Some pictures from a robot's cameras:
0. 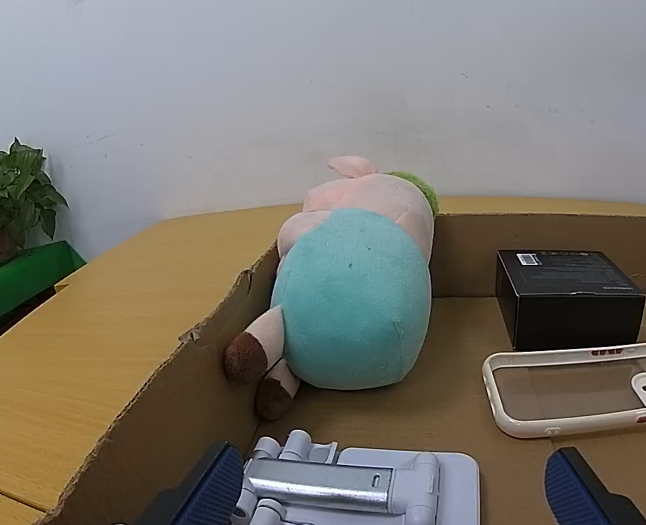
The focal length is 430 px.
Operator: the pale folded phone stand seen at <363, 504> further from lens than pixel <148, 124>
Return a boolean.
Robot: False
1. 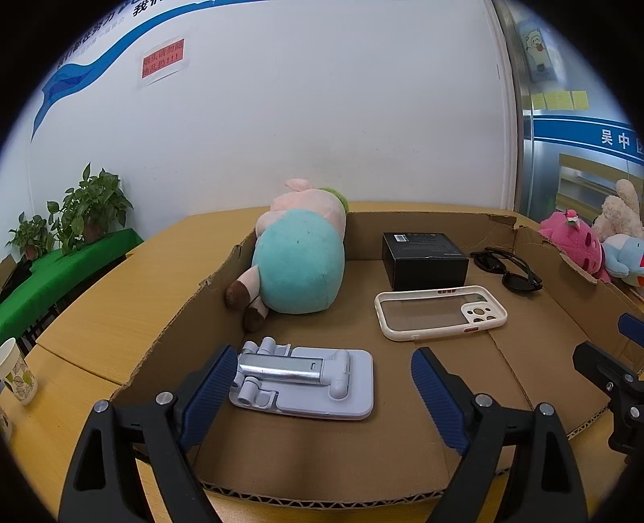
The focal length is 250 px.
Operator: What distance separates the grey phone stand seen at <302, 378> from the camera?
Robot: Roughly 16 cm.
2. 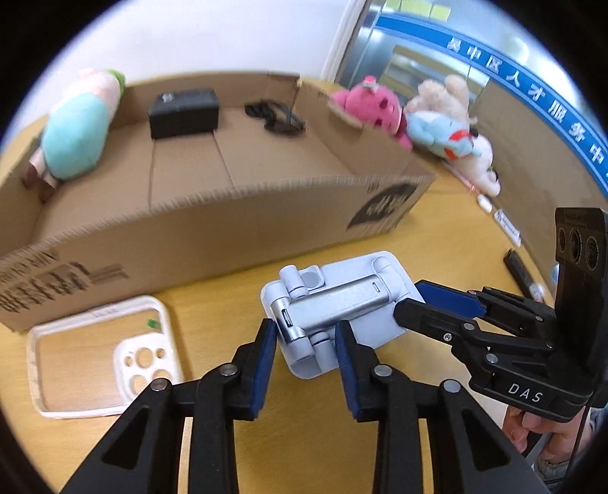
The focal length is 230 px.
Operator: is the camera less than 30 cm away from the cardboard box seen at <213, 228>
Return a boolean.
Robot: True
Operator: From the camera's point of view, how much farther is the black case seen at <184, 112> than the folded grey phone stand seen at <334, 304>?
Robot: Roughly 10 cm.
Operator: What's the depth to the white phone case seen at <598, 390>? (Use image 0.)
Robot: Roughly 21 cm.
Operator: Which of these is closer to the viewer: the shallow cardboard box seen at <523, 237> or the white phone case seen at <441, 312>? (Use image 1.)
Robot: The white phone case.
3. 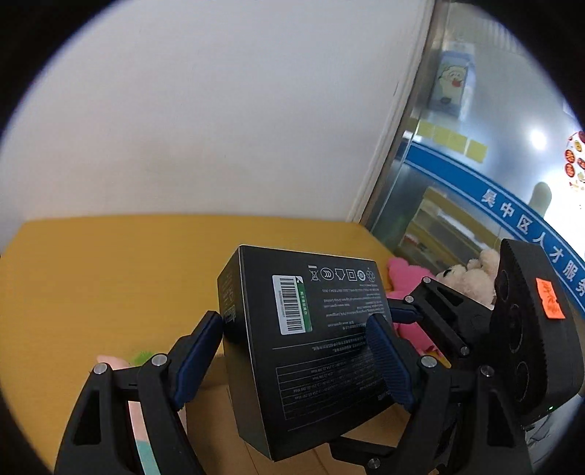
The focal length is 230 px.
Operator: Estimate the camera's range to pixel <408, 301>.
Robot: Roughly 15 cm.
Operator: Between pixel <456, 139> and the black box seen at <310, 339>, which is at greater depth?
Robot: Pixel <456, 139>.
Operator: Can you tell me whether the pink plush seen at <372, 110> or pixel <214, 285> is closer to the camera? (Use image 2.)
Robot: Pixel <214, 285>.
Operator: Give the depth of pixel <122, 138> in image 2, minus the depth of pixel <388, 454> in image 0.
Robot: 5 cm.
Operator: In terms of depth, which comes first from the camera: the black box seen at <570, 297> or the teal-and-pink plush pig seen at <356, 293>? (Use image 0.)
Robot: The teal-and-pink plush pig.
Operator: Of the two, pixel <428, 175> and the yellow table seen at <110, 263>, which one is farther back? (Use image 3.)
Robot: Pixel <428, 175>.
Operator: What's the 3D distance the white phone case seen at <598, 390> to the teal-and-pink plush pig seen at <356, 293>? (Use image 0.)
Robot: Roughly 16 cm.
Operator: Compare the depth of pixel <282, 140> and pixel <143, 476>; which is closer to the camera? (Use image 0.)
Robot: Pixel <143, 476>.
